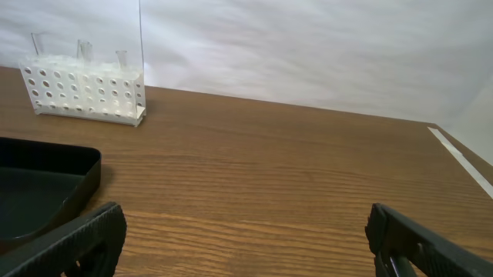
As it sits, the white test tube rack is 9 cm tall.
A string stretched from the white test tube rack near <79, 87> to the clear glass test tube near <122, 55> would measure 18 cm.
